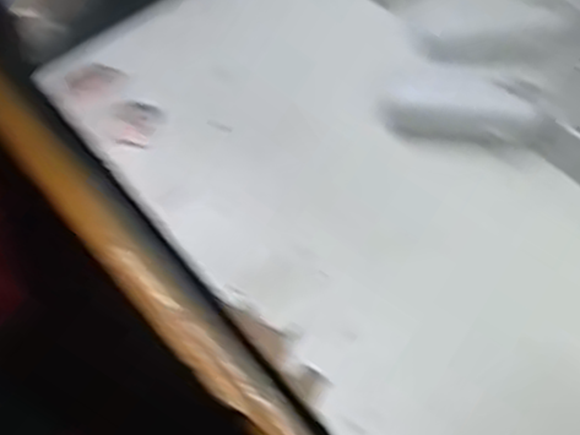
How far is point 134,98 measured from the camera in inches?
23.47

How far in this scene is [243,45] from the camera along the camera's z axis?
603 millimetres

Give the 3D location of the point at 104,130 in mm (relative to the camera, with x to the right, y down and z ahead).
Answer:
(-115, -56, 584)

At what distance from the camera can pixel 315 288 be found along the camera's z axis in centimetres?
49.7

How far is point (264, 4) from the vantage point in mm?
620

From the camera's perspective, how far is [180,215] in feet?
1.77

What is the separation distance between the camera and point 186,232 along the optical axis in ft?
1.74

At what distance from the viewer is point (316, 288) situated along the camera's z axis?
49.7 centimetres

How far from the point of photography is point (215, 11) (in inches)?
24.93

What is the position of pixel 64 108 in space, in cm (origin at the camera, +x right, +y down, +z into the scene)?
(-14.3, -7.2, 60.2)

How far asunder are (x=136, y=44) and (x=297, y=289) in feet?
0.77

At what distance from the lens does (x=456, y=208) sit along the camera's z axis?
59.6 cm

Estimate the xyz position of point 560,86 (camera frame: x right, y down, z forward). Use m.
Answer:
(0.164, -0.080, 0.507)
